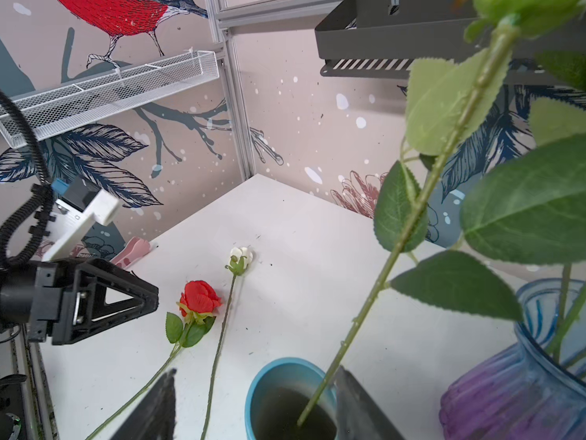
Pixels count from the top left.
Q: Does a band rising from the image's bottom edge touch the vase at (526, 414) before it touches the red rose at (201, 299)?
A: yes
Q: Horizontally in the camera view, the space between the red rose at (201, 299) and the vase lies on which side of the red rose at (201, 299), right or left?
A: right
Q: Looking at a see-through print of this image from the printed side, is the vase to the left or right of the red rose at (201, 299)?
A: right
Q: Which of the red rose at (201, 299) or the vase sits with a smaller gap to the image's upper border?
A: the red rose
